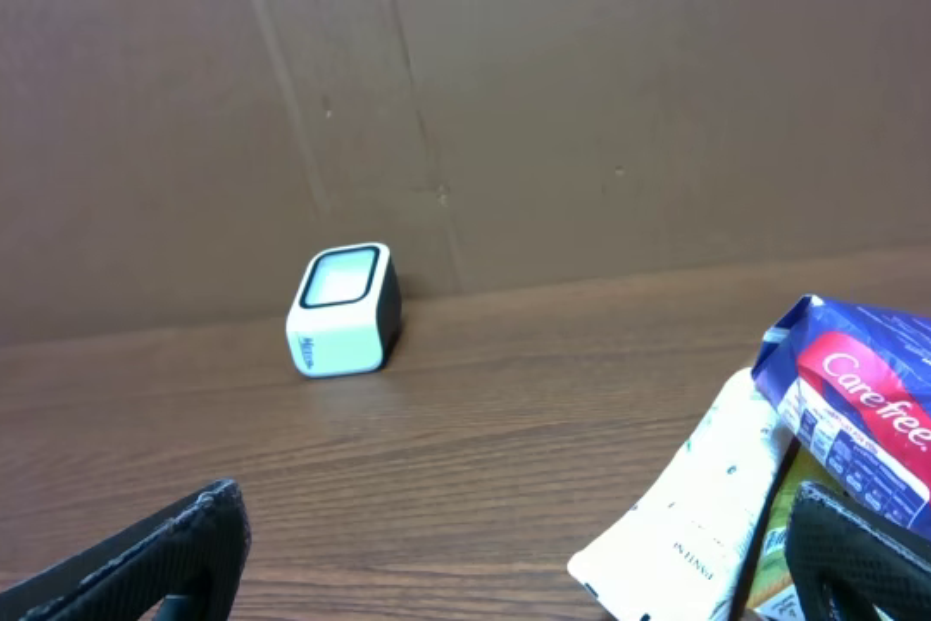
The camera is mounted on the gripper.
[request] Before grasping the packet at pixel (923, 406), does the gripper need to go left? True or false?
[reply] false
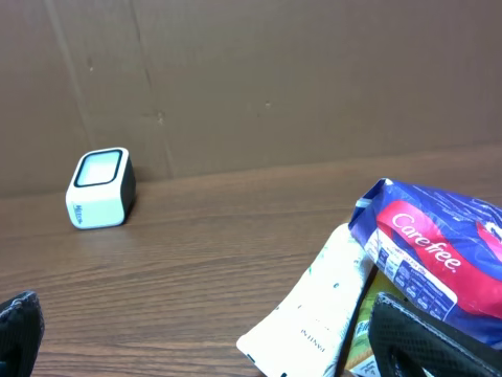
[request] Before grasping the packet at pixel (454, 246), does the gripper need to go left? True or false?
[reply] false
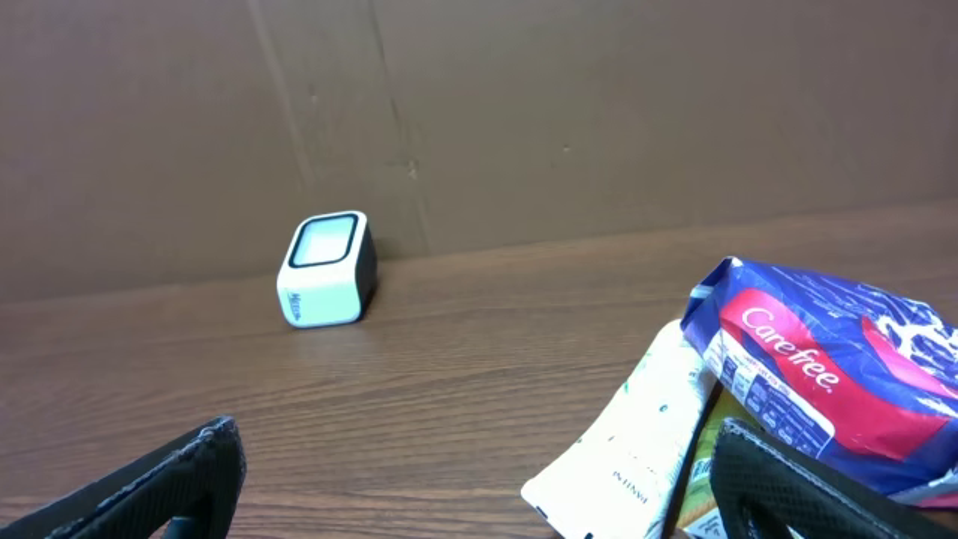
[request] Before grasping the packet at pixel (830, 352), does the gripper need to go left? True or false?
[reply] false
